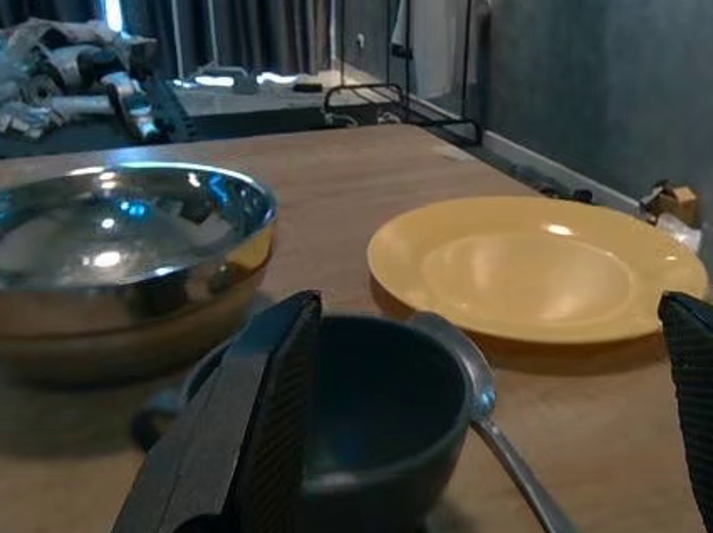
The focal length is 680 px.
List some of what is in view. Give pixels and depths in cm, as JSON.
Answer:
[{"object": "spoon", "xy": [524, 476], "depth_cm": 28.8}]

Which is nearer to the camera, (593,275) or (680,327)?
(680,327)

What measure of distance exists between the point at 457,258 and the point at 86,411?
24.7 centimetres

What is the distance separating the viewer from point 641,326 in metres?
0.368

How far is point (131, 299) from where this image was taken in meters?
0.307

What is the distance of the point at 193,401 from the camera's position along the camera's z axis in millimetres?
81

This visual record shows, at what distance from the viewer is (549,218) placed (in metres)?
0.503

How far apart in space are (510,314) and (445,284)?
0.052 metres

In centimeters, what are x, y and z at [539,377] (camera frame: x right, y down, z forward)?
(9.8, 6.0, 35.5)

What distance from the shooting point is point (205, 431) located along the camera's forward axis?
76mm

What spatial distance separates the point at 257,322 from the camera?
0.311 feet

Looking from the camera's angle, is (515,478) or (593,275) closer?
(515,478)

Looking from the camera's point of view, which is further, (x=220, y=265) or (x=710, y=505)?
(x=220, y=265)

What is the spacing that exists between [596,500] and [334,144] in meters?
0.549

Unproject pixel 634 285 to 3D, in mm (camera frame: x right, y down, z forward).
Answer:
(178, 13, 418)

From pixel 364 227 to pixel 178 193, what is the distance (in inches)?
6.16

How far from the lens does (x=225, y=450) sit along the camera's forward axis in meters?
0.073

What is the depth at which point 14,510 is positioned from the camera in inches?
10.99
